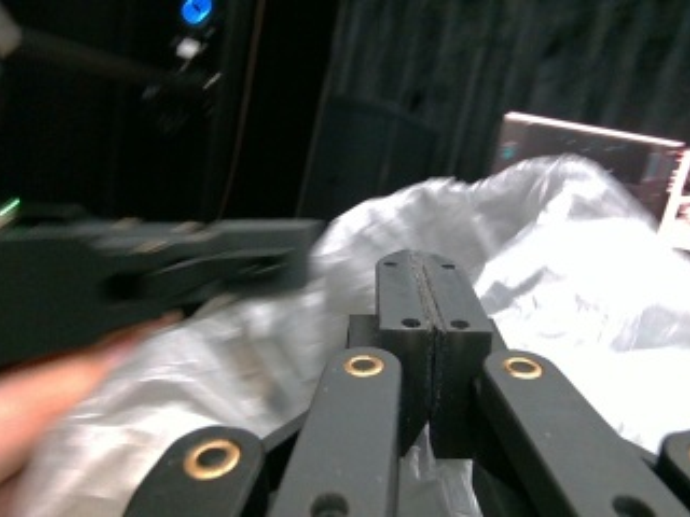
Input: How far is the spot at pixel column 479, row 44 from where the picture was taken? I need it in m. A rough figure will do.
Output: Approx. 1.99 m
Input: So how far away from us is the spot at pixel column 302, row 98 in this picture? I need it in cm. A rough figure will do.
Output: Approx. 142 cm
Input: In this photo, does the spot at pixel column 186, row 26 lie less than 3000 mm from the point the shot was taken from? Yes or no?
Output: Yes
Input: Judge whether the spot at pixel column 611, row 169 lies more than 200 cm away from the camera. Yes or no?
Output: No
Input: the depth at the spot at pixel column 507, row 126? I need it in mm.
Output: Approx. 1736 mm
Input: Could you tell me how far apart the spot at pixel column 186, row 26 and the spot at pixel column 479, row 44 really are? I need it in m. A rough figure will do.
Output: Approx. 1.26 m
